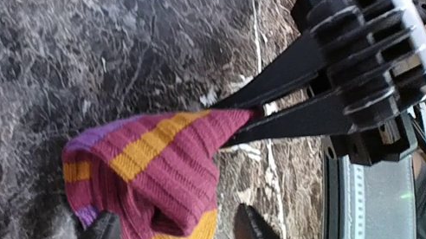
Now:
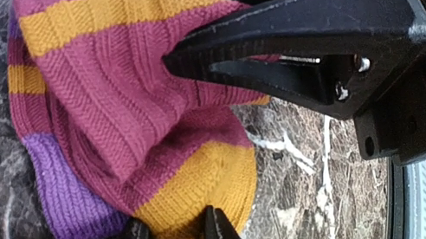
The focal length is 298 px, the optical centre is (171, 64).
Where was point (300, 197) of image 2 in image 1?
[253, 179]
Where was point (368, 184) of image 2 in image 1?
[305, 154]
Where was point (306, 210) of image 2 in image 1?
[258, 188]
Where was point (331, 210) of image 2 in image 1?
[276, 183]
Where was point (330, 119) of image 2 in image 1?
hidden
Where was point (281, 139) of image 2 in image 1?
hidden
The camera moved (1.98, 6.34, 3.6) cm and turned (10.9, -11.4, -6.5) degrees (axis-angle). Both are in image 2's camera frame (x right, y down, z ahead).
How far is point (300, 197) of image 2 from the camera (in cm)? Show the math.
Match in image 1: (253, 179)
Lens distortion: too large to triangulate
Depth ≈ 14.0 cm
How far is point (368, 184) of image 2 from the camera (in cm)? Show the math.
Match in image 1: (305, 154)
Lens distortion: too large to triangulate
Depth ≈ 17.7 cm
